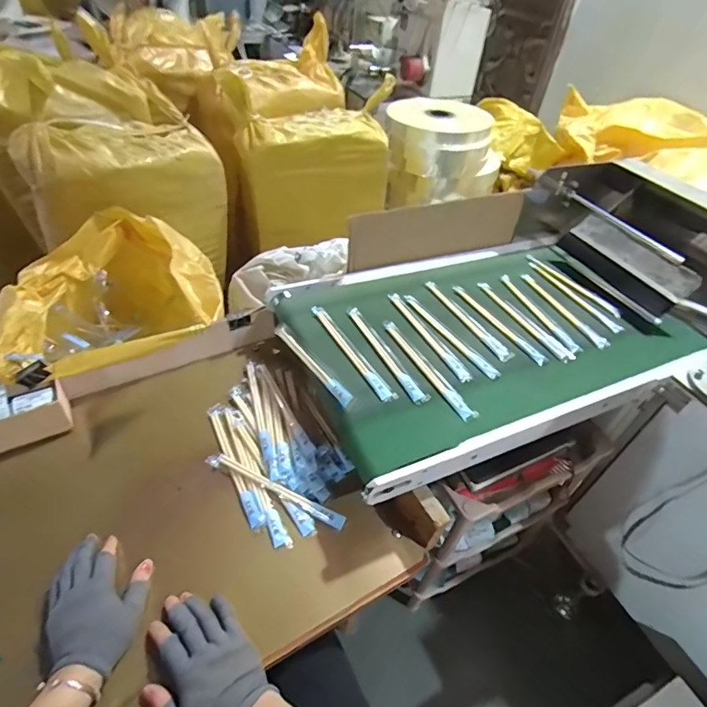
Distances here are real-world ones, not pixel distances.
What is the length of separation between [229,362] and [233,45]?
124.5 centimetres

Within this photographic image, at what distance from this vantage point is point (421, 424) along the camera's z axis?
615 millimetres

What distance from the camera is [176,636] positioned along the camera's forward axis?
0.478 m

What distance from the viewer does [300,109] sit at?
137.8 centimetres

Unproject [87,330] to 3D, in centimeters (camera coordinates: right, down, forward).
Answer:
(-56.3, -4.9, 93.6)

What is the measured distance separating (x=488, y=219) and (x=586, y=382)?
40.2cm

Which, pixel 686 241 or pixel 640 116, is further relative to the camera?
pixel 640 116

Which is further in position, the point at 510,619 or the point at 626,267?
the point at 510,619

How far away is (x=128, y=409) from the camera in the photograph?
2.384ft

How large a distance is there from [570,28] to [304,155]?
1880mm

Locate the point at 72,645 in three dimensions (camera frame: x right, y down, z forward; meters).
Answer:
(-0.291, 0.301, 0.456)

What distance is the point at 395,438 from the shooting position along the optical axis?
60.4 cm

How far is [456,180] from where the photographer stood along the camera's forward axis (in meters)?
1.654

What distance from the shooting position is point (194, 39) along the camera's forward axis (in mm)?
1634

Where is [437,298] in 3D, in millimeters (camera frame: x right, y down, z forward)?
(153, -100, 805)

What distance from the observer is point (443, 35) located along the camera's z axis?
1665 mm

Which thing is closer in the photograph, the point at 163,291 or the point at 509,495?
the point at 509,495

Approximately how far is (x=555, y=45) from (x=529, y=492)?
246.0 cm

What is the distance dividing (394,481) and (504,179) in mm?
1667

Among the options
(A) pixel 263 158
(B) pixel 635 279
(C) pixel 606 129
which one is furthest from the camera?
(C) pixel 606 129

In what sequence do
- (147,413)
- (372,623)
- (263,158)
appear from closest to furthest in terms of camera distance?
(147,413)
(372,623)
(263,158)

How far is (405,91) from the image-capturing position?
1.765m

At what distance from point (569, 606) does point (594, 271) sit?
750mm
